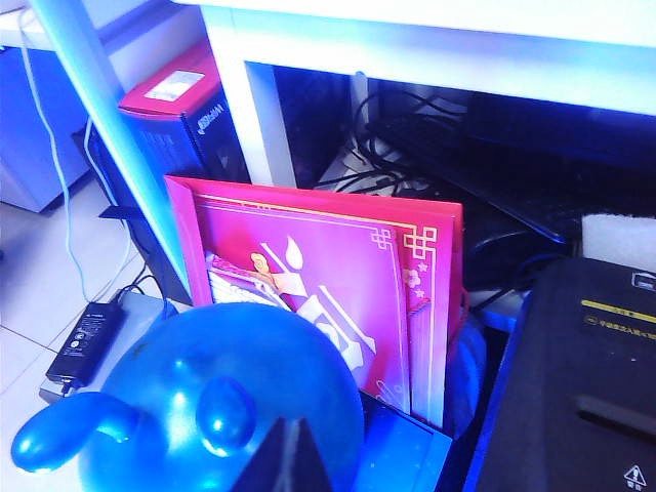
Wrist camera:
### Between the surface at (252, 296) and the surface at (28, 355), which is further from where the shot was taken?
Farther: the surface at (28, 355)

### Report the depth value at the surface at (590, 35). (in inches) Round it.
Close to 13 inches.

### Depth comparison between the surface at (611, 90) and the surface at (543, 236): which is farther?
The surface at (543, 236) is more distant.

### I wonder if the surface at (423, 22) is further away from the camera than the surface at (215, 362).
yes

